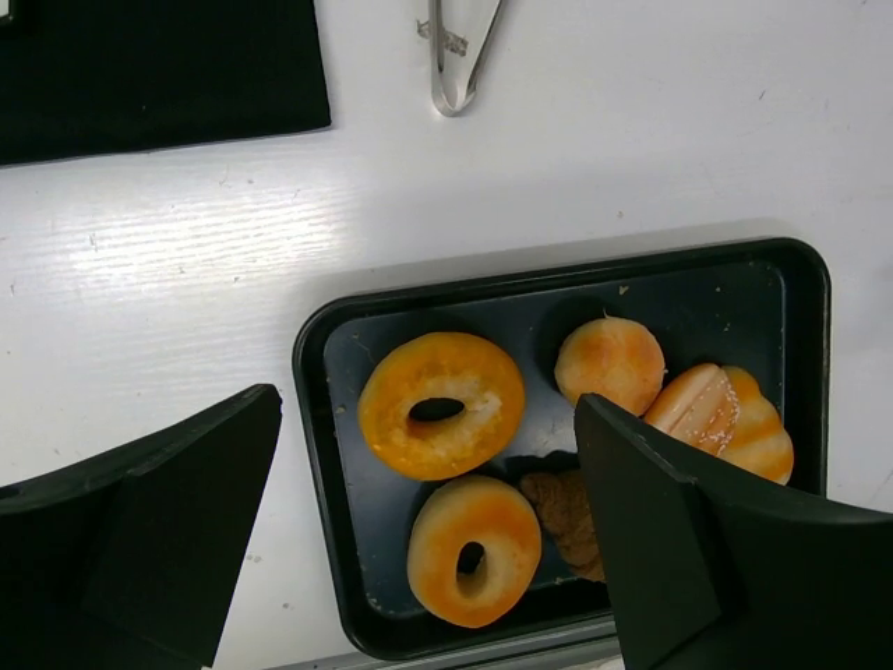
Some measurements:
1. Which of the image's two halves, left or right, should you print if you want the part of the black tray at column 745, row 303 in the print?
right
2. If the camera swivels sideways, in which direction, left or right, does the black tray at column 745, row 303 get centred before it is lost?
right
